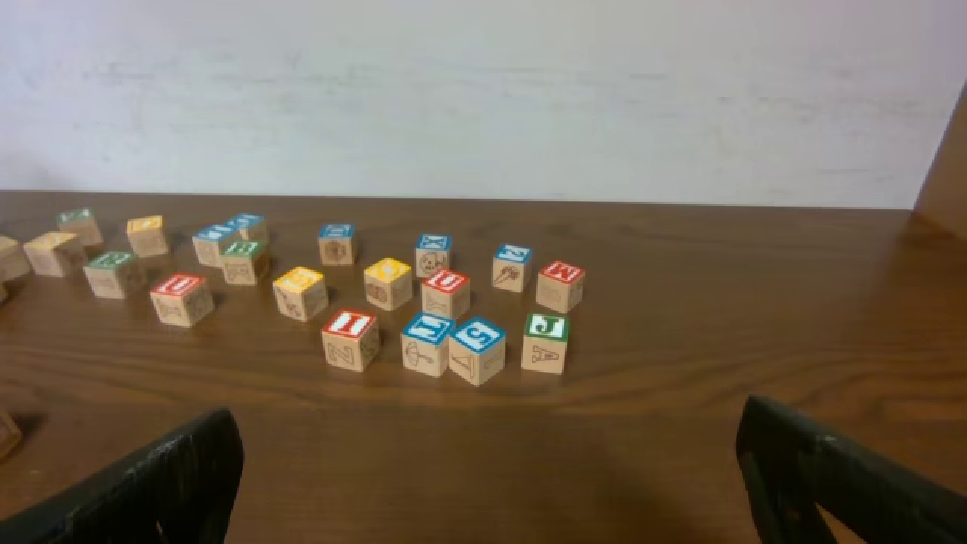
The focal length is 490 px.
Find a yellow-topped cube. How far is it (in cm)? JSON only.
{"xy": [387, 277], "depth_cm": 40.0}
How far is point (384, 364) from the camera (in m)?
0.354
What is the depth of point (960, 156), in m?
0.561
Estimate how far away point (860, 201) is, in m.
0.616
